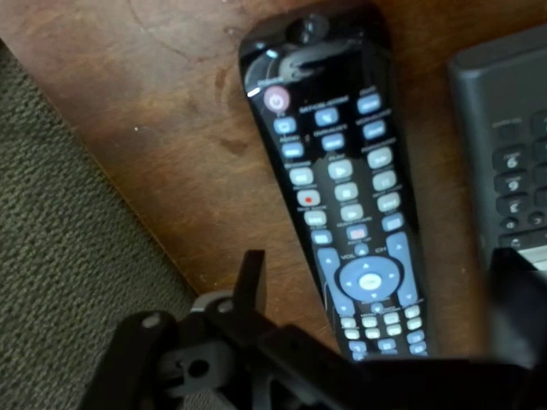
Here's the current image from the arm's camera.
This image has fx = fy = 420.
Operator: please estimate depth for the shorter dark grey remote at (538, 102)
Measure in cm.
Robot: 13 cm.
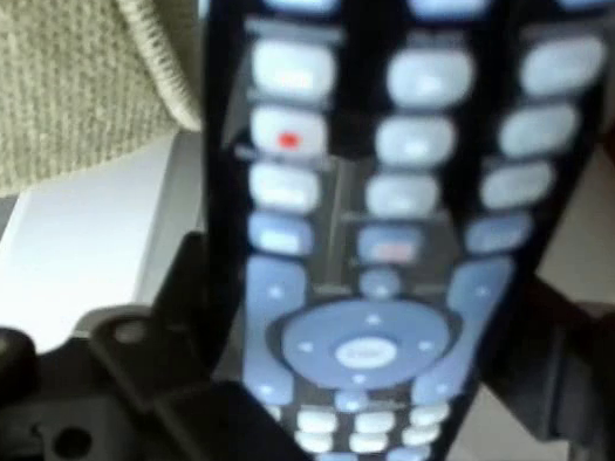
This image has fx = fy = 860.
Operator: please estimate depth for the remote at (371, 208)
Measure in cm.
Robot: 11 cm.
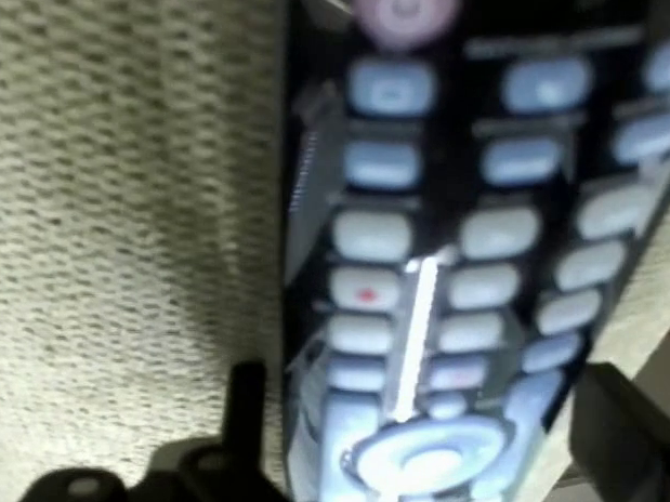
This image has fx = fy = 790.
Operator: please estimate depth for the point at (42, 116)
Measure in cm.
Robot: 11 cm.
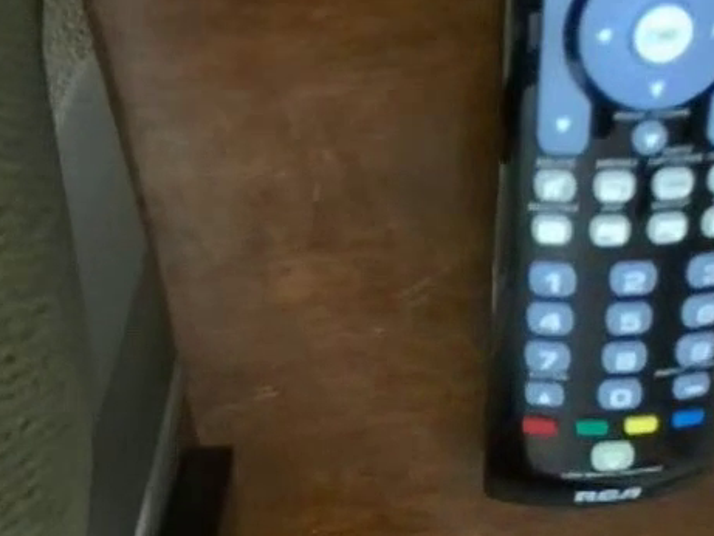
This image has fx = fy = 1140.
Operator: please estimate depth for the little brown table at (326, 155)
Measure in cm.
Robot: 22 cm.
